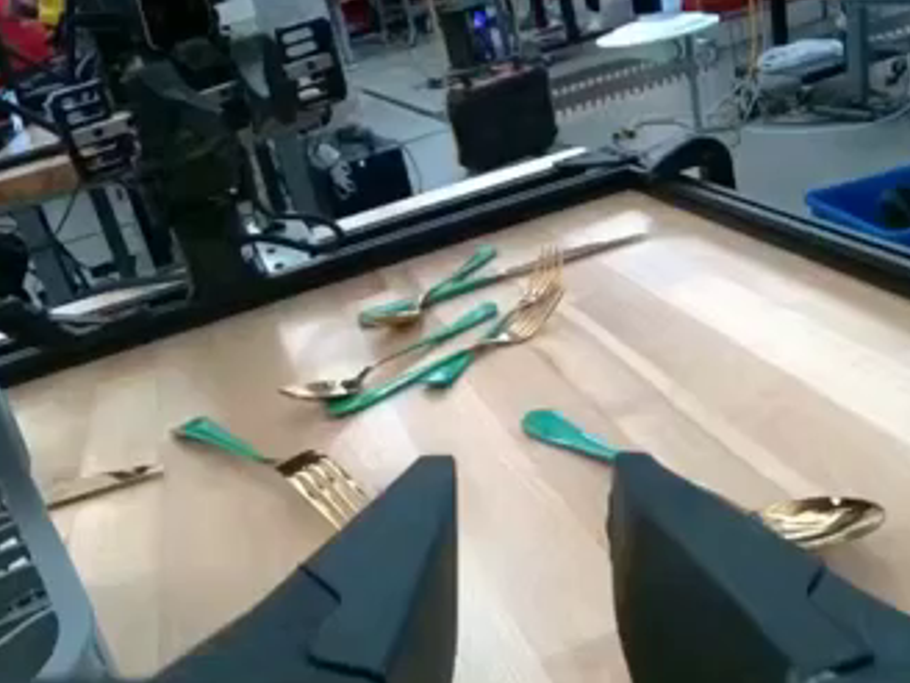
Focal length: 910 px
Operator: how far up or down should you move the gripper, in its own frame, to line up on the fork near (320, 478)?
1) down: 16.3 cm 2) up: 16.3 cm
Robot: 1
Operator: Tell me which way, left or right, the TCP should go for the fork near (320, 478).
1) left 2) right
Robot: 1
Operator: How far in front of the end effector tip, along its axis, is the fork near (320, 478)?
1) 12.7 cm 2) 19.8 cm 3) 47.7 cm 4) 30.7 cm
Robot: 4
